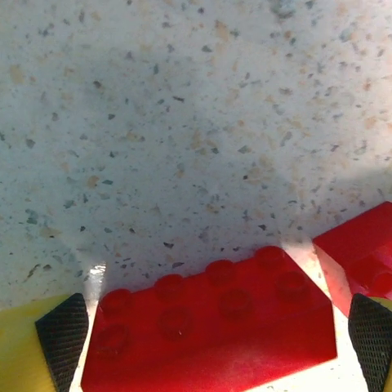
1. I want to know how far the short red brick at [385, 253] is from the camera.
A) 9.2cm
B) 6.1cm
A)
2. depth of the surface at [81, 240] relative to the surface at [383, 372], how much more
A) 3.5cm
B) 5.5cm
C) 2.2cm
C)
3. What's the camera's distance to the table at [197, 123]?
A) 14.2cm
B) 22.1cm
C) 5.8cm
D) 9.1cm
D)
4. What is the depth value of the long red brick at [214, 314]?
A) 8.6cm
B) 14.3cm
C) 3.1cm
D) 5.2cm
A)
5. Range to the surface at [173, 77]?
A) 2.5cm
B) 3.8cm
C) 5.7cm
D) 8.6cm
D)
